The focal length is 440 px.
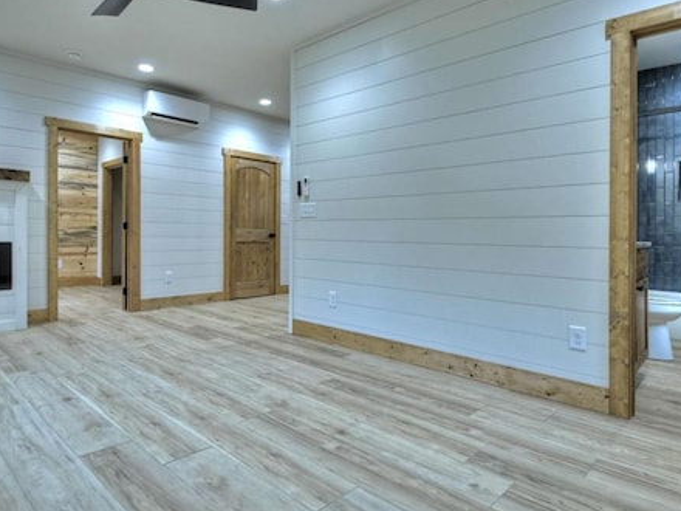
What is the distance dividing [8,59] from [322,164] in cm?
335

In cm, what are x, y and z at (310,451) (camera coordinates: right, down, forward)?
(-14, 86, 197)

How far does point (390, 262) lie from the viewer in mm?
3456

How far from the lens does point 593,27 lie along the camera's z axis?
2.50m

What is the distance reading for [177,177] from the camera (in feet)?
18.0

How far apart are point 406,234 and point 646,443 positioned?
1.83 m

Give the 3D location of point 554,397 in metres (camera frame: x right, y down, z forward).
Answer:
(1.25, 0.82, 2.67)

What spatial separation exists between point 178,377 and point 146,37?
3074mm

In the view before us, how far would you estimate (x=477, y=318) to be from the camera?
2991 millimetres

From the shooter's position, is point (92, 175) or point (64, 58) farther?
point (92, 175)

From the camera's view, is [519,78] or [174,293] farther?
[174,293]

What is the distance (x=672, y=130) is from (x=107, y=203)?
7.95m

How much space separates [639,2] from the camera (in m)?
2.36

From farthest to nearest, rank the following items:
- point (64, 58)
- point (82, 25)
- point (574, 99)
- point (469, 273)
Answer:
1. point (64, 58)
2. point (82, 25)
3. point (469, 273)
4. point (574, 99)

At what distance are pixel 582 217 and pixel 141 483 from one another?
2558 mm

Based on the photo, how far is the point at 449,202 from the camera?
3.10 m

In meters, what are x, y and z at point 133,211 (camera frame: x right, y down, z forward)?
(-2.48, -0.53, 5.07)

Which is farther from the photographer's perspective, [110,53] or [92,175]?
[92,175]

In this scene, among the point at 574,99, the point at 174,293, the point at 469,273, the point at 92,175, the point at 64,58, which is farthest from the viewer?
the point at 92,175

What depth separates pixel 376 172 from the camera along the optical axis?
353cm

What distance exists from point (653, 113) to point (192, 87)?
16.6ft

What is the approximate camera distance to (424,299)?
10.7ft

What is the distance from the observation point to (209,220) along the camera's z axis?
19.2 ft
